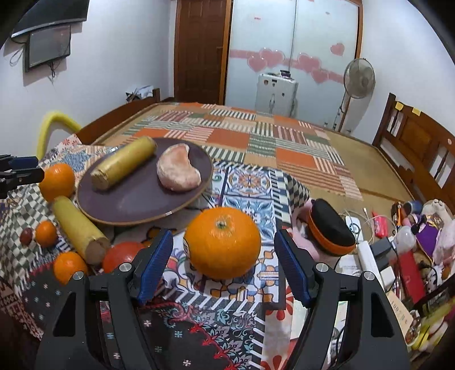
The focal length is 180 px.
the big orange at column 221, row 243 is the destination; in depth from the camera, the plate at column 139, row 199 goes closer
Measured along the camera's axes, the move that sends the big orange at column 221, row 243 to where the red fruit at column 124, row 252 is comes to 7.1 cm to the left, 0.8 cm down and 1.0 cm back.
from the camera's view, the big orange at column 221, row 243 is, relative to the plate at column 139, row 199, on the right.
